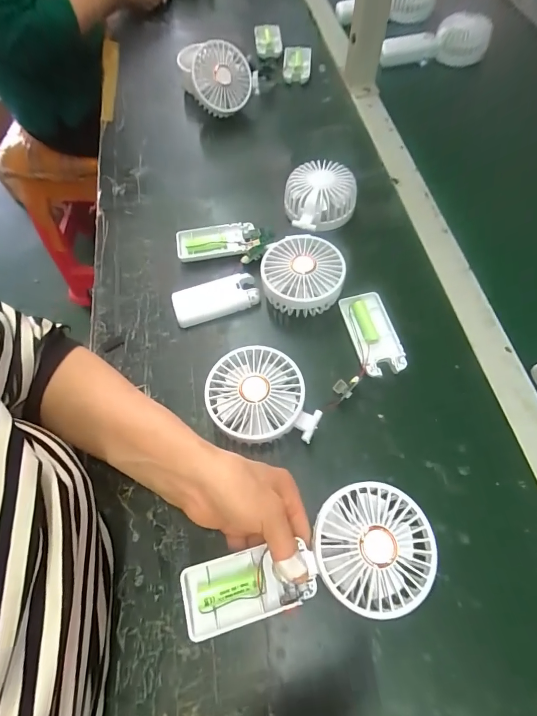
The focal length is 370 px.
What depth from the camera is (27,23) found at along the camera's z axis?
2.046 ft

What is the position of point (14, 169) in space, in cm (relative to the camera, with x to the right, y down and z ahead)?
(-61.3, -45.4, 89.2)

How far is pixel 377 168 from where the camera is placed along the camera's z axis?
516 mm

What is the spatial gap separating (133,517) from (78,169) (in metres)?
0.89

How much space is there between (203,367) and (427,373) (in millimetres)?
229

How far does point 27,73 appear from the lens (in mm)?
698

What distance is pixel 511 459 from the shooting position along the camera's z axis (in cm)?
33.4

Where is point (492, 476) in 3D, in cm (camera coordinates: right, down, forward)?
(19.8, 10.5, 32.7)

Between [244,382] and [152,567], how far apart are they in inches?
6.63

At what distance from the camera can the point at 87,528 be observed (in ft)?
0.76

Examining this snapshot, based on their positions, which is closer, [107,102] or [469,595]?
[469,595]

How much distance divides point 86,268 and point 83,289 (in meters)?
0.15

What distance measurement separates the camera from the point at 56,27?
626mm

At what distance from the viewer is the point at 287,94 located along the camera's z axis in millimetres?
631

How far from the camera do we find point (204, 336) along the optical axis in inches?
15.78

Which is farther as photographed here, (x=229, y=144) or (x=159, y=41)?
(x=159, y=41)

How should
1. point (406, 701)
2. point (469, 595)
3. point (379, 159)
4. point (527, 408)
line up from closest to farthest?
point (406, 701)
point (469, 595)
point (527, 408)
point (379, 159)

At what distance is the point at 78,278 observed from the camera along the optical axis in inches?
46.85

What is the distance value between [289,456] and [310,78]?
0.64 metres

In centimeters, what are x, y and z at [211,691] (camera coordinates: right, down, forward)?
(-4.1, 24.0, 26.6)

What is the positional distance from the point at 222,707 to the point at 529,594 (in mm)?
243

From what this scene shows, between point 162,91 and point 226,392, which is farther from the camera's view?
point 162,91

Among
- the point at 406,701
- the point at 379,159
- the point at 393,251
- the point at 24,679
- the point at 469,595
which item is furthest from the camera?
the point at 379,159
